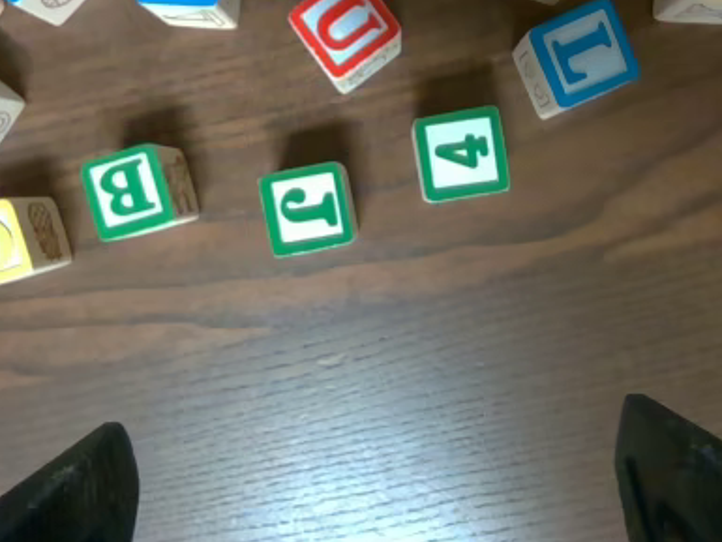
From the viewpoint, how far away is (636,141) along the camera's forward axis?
23.8cm

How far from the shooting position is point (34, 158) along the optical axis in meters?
0.252

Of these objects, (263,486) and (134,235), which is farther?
(263,486)

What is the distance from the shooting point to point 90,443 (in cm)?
8.6

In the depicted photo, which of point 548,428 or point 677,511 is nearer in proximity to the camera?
point 677,511

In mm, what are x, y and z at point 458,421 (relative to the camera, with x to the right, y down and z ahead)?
(41, 62, 256)

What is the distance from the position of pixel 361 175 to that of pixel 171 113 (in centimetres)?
8.2

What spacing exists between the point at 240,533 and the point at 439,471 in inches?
3.56

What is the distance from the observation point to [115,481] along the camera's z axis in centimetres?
9.0

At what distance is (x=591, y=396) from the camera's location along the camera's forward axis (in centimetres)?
25.1

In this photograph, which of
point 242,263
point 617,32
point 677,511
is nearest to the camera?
point 677,511

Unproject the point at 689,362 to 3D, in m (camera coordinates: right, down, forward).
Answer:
(0.133, 0.037, 0.247)

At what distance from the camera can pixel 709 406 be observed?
249mm

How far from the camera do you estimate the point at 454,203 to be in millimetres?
245

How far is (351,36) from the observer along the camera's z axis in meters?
0.210

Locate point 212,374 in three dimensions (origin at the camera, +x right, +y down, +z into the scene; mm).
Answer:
(-63, 43, 260)

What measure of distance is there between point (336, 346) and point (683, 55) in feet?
0.589

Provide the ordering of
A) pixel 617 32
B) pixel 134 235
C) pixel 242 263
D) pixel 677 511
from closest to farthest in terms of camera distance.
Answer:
1. pixel 677 511
2. pixel 617 32
3. pixel 134 235
4. pixel 242 263

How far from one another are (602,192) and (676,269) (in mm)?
43

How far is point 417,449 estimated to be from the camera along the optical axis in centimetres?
25.8

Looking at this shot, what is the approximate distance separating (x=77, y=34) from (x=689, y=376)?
286mm
